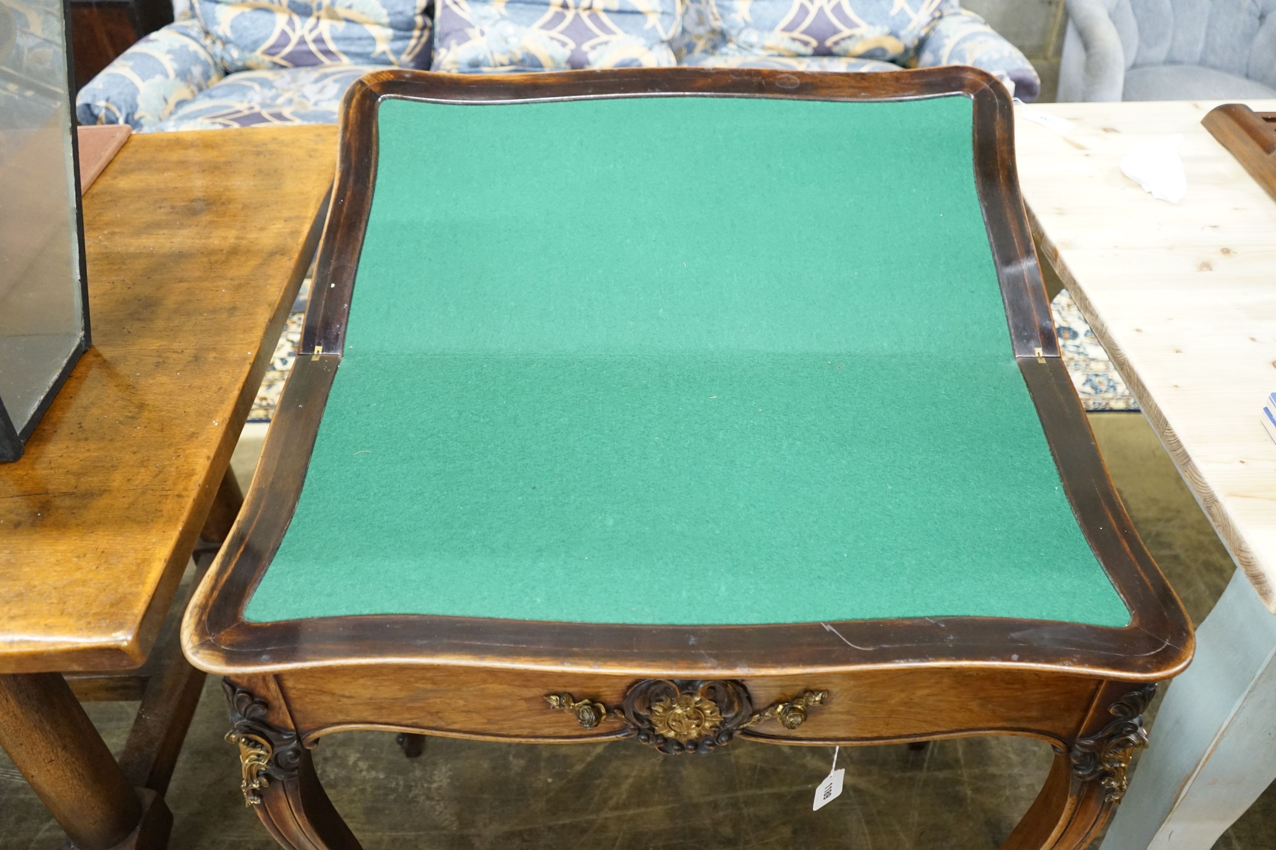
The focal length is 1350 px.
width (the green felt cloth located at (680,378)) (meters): 0.657
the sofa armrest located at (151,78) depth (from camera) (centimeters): 224.3
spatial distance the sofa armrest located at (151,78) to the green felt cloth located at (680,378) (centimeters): 136.4
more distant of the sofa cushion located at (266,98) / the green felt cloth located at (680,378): sofa cushion
